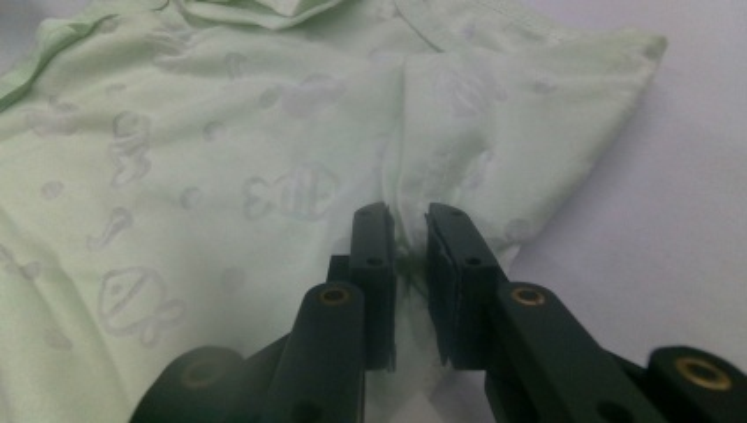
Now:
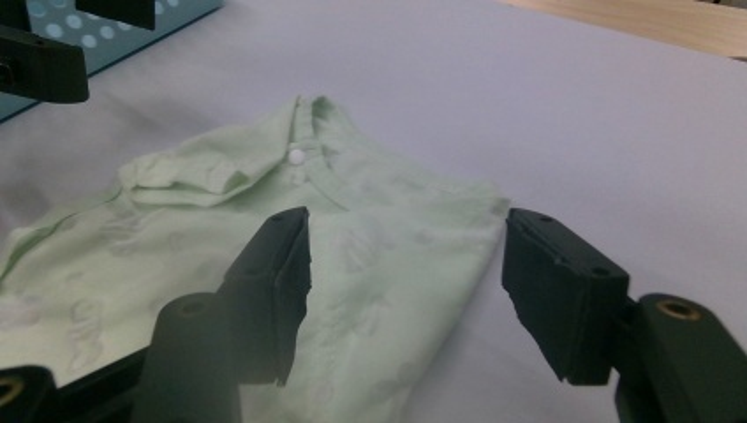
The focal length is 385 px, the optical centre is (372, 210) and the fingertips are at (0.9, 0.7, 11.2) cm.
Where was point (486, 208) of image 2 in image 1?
[636, 49]
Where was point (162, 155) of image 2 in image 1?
out of view
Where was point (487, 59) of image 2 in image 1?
out of view
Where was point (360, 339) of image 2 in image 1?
[465, 192]
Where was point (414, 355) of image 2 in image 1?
[528, 211]
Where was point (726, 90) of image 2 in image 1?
out of view
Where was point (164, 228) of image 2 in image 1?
[221, 47]
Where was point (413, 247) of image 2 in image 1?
[531, 97]
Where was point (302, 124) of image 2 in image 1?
out of view
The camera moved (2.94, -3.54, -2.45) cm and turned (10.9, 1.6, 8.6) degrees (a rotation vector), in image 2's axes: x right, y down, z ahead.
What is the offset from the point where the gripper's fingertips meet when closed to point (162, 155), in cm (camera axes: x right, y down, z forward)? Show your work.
In image 1: out of view, so can't triangulate
Depth by eye ~ 21.8 cm
Right of the camera = (x - centre x) * depth / focal length = (162 - 372) * 21.8 / 385 = -11.9 cm
Down from the camera = (y - centre y) * depth / focal length = (155 - 210) * 21.8 / 385 = -3.1 cm
From the fingertips = (right, down, depth) - fingertips = (-11.9, -3.1, 21.8) - (0.9, 0.7, 11.2) = (-12.8, -3.8, 10.6) cm
Is that point where the fingertips would close? no
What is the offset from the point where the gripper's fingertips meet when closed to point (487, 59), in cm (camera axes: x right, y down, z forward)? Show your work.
In image 1: out of view, so can't triangulate
Depth by eye ~ 24.6 cm
Right of the camera ~ 7.4 cm
Down from the camera ~ -9.8 cm
From the fingertips = (right, down, depth) - fingertips = (7.4, -9.8, 24.6) - (0.9, 0.7, 11.2) = (6.5, -10.5, 13.4) cm
Is that point where the fingertips would close? no
